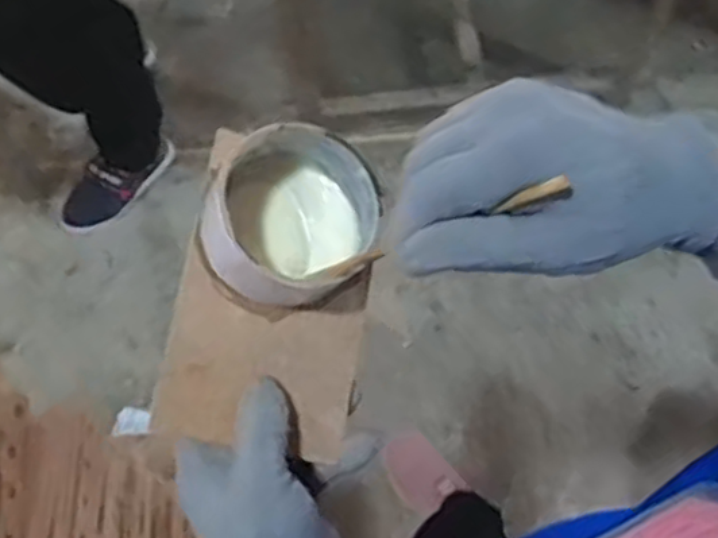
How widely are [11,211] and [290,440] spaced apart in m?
1.288

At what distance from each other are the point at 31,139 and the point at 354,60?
64.0 centimetres

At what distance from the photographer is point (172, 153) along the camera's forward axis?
1.571 metres

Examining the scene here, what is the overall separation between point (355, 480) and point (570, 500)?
1.191 feet

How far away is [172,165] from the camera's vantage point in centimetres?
157.1

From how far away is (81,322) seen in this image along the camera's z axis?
1512 mm

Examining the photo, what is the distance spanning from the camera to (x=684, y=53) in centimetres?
166.2

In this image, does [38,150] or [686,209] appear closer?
[686,209]

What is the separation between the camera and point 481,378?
1.420m

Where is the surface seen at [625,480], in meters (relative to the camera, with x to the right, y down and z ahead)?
(0.443, 0.352, 1.386)

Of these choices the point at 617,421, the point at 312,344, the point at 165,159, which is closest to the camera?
the point at 312,344

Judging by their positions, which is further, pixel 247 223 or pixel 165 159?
pixel 165 159

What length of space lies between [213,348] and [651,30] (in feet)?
4.688

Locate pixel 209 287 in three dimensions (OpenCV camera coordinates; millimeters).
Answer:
(-75, 10, 431)

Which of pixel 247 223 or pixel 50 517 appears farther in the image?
pixel 50 517

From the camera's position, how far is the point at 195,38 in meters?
1.687

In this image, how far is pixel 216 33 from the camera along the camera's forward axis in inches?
67.10

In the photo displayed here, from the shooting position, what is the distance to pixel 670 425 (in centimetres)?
138.6

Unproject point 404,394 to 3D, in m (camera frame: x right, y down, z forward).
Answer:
(0.076, 0.210, 1.412)

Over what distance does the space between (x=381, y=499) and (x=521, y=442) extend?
25.7 centimetres

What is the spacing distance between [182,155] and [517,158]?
1.333 meters

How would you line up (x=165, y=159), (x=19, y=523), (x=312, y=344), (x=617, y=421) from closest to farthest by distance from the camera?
1. (x=312, y=344)
2. (x=19, y=523)
3. (x=617, y=421)
4. (x=165, y=159)

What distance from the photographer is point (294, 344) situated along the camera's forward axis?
0.437 meters
